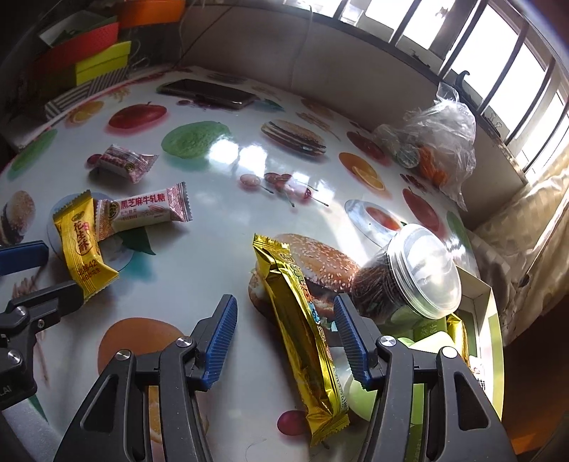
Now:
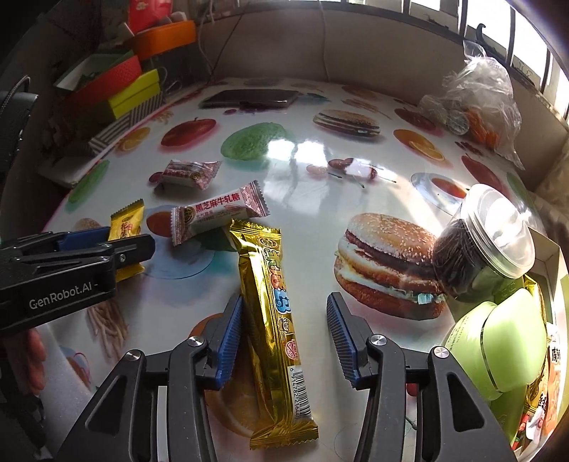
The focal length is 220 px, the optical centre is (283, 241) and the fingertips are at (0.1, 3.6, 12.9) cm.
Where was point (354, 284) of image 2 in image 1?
[265, 304]
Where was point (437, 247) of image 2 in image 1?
[358, 276]
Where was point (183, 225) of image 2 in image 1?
[107, 220]
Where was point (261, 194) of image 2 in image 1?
[186, 198]
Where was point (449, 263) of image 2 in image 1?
[368, 295]
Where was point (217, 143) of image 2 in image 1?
[160, 134]
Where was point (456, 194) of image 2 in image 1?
[389, 226]
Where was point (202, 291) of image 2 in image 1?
[118, 292]
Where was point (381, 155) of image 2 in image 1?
[320, 176]
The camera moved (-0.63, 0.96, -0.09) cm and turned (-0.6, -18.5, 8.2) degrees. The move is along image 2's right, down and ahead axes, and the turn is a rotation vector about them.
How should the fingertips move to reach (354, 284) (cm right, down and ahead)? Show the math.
Same point in image 1: (265, 304)
Lens distortion: small
Corrected for the turn = (265, 304) rotated by (0.6, 18.5, -8.2) degrees = (346, 300)
Disparity in y = 300 - 284 = 16 px
Pixels from centre = 300 - 241 = 59 px
Depth = (focal length * move down - pixels from centre * move ahead) / disparity = (220 * 0.96 - 59 * (-0.09)) / 16 = (211.2 - (-5.31)) / 16 = 216.51 / 16 = 13.5 cm
Right of the camera ≈ 4.6 cm
Down from the camera ≈ 2.8 cm
Offset = (right, down, depth) - fingertips = (4.6, 2.8, 13.5) - (0.1, 3.6, 12.9) = (4.5, -0.8, 0.6) cm
Would the fingertips close on that exact spot? maybe
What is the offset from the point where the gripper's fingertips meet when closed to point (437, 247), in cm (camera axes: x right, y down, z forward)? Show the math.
Same point in image 1: (358, 276)
Lens distortion: too large to triangulate
Estimated depth ≈ 13.6 cm
Right of the camera ≈ 11.6 cm
Down from the camera ≈ 0.4 cm
Offset = (right, down, depth) - fingertips = (11.6, 0.4, 13.6) - (0.1, 3.6, 12.9) = (11.5, -3.2, 0.7) cm
Would the fingertips close on that exact spot? no
